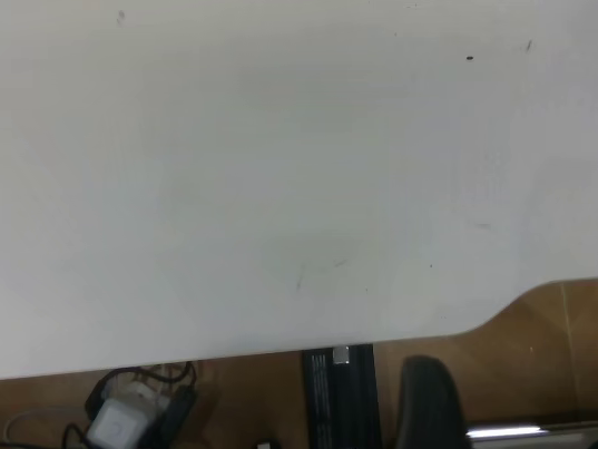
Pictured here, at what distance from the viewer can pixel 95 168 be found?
40.6cm

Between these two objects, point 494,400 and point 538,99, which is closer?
point 538,99

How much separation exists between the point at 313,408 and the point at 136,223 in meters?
0.928

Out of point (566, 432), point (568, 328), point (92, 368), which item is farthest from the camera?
point (568, 328)

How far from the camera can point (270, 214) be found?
400 millimetres

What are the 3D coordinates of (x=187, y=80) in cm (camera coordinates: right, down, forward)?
(-6.6, -8.6, 41.2)

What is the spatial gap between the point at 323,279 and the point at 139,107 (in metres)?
0.150

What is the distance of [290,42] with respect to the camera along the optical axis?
413 mm

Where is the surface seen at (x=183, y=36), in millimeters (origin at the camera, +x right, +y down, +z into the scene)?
(-69, -113, 416)

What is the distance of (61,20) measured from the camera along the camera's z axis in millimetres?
419

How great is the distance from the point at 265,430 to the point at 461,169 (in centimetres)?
97.1

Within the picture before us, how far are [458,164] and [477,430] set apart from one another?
3.068ft

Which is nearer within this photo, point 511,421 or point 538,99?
point 538,99

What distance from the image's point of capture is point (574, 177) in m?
0.397

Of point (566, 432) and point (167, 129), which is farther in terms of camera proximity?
point (566, 432)

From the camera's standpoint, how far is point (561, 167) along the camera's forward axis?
1.307ft

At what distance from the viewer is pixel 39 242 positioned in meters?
0.401

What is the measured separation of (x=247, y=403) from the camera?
127.3 cm

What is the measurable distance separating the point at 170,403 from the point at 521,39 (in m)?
1.026

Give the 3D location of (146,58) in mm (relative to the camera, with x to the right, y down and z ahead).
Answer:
(-91, -99, 415)

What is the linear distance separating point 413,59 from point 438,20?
0.091 ft

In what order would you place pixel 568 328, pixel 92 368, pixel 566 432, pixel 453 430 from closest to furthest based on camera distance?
pixel 453 430 < pixel 92 368 < pixel 566 432 < pixel 568 328

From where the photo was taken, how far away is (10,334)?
0.395 metres
